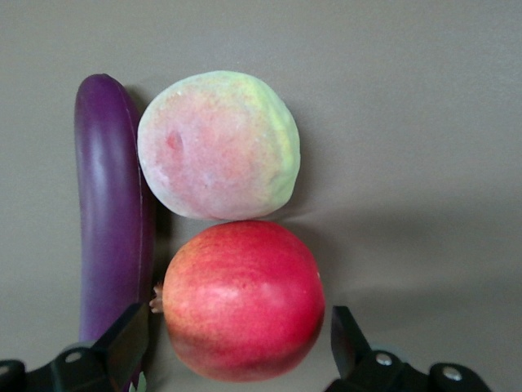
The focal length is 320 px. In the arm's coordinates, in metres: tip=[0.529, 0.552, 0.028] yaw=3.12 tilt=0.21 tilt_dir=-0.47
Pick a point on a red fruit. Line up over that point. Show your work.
Red fruit: at (241, 298)
Where the gripper would land: (242, 312)
Offset right in the image: about 0.010 m
Offset up in the image: about 0.020 m
Image right, in the arm's axes = (cos(yaw), sin(yaw)) = (cos(3.12), sin(3.12)) = (-1.000, 0.022)
Image up, in the arm's axes = (-sin(yaw), cos(yaw)) = (-0.022, -1.000)
Move = offset right * image right + offset up * image up = 0.010 * (-1.000, 0.022) + 0.020 * (-0.022, -1.000) = (-0.010, -0.020) m
New position = tip + move = (0.529, 0.552) + (-0.010, -0.020) = (0.519, 0.532) m
Distance to move = sqrt((-0.010)^2 + (-0.020)^2) = 0.022 m
Lined up already (within 0.02 m)? 0.022 >= 0.02, so no
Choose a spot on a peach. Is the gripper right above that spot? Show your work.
Peach: at (216, 147)
Where the gripper would land: (242, 312)
Offset right in the image: about -0.001 m
Offset up in the image: about 0.081 m
Image right, in the arm's axes = (cos(yaw), sin(yaw)) = (cos(3.12), sin(3.12)) = (-1.000, 0.022)
Image up, in the arm's axes = (-sin(yaw), cos(yaw)) = (-0.022, -1.000)
Move = offset right * image right + offset up * image up = -0.001 * (-1.000, 0.022) + 0.081 * (-0.022, -1.000) = (-0.001, -0.081) m
New position = tip + move = (0.529, 0.552) + (-0.001, -0.081) = (0.528, 0.471) m
Distance to move = sqrt((-0.001)^2 + (-0.081)^2) = 0.081 m
Lined up (within 0.02 m)? 0.081 >= 0.02, so no
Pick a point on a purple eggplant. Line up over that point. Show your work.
Purple eggplant: at (110, 229)
Where the gripper would land: (242, 312)
Offset right in the image: about -0.073 m
Offset up in the image: about 0.042 m
Image right, in the arm's axes = (cos(yaw), sin(yaw)) = (cos(3.12), sin(3.12)) = (-1.000, 0.022)
Image up, in the arm's axes = (-sin(yaw), cos(yaw)) = (-0.022, -1.000)
Move = offset right * image right + offset up * image up = -0.073 * (-1.000, 0.022) + 0.042 * (-0.022, -1.000) = (0.072, -0.044) m
New position = tip + move = (0.529, 0.552) + (0.072, -0.044) = (0.601, 0.508) m
Distance to move = sqrt(0.072^2 + (-0.044)^2) = 0.084 m
Lined up already (within 0.02 m)? 0.084 >= 0.02, so no
